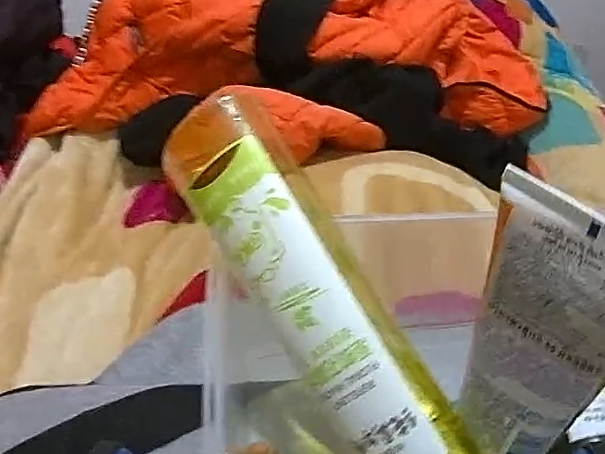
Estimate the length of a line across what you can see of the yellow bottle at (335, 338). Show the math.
Real span ≈ 3.7 cm
Edges: (295, 364), (383, 309)
Span in pixels = √((383 - 295)² + (364 - 309)²) = 104 px
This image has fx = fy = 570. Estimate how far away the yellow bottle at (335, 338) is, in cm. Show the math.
Distance from the camera = focal length · real span / span in pixels = 570 · 3.7 / 104 = 20.3 cm
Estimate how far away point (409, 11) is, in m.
0.69
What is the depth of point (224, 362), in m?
0.19
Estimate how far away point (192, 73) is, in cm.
64.3
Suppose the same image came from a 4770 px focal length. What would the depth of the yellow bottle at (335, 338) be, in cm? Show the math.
Distance from the camera = focal length · real span / span in pixels = 4770 · 3.7 / 104 = 169.7 cm
